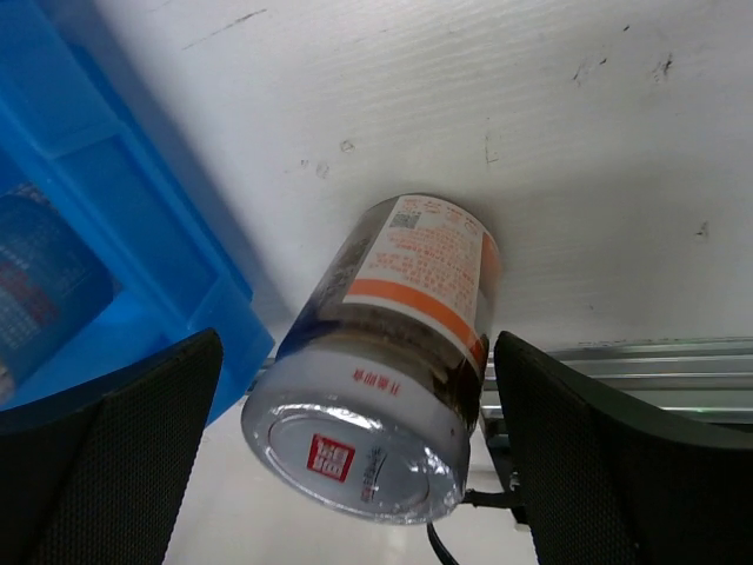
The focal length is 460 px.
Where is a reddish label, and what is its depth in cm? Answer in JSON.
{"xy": [331, 458], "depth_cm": 12.0}
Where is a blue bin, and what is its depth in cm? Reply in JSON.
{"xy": [72, 141], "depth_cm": 14.5}
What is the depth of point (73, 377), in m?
0.252
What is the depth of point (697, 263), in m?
0.156
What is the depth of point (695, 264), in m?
0.157
